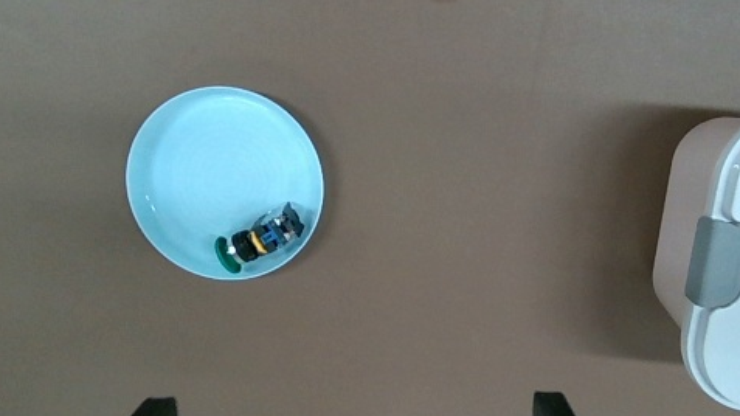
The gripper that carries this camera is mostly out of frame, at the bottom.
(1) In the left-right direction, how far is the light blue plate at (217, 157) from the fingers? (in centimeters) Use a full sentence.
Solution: The arm's lateral step to align the jaws with the light blue plate at (217, 157) is 16.0 cm to the left.
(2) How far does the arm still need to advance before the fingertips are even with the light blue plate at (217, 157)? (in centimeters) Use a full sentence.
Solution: For the fingertips to be even with the light blue plate at (217, 157), the arm must advance 41.1 cm.
